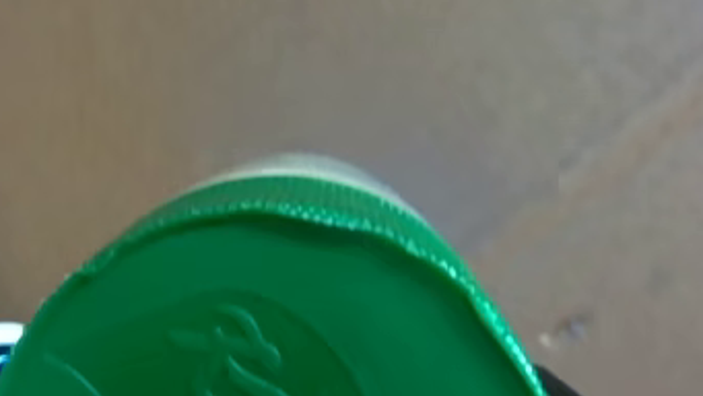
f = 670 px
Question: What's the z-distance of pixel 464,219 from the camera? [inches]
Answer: 9.7

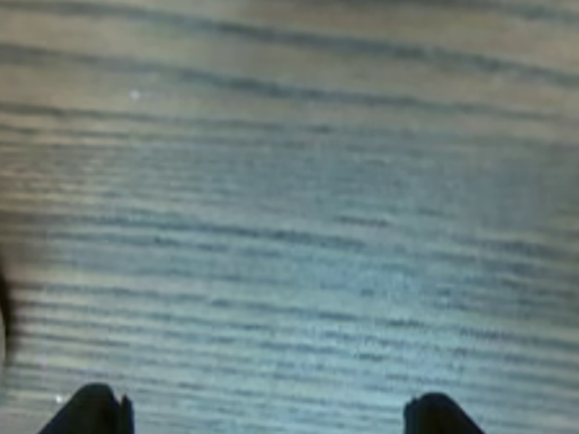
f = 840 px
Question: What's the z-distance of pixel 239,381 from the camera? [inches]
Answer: 6.9

